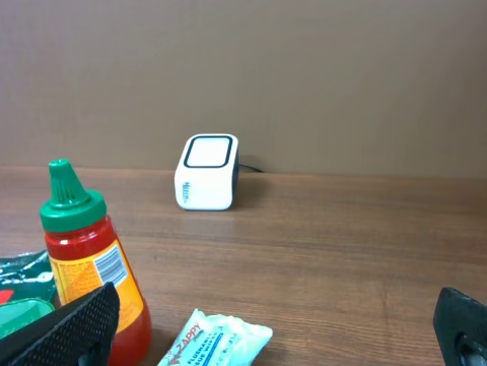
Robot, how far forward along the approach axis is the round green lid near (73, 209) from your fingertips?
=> 11.9 centimetres along the approach axis.
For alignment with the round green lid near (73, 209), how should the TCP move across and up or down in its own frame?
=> It's 13.8 centimetres to the left and 3.7 centimetres down.
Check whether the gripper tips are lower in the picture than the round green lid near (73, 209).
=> Yes.
